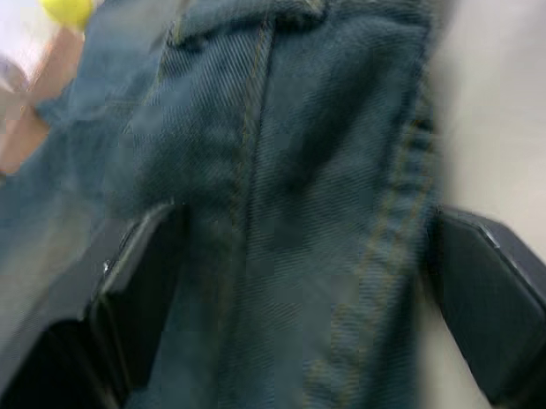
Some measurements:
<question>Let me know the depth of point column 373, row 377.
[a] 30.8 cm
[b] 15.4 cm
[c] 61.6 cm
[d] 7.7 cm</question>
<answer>d</answer>
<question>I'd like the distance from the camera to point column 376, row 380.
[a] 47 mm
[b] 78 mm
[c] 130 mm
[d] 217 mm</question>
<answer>b</answer>
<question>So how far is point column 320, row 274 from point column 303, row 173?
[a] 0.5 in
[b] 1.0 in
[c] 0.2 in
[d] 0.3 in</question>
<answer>b</answer>
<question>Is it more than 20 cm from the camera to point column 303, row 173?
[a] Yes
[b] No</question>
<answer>b</answer>
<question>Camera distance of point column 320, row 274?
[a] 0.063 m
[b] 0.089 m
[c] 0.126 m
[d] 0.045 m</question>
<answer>b</answer>
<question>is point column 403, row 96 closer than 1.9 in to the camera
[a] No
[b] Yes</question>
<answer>a</answer>
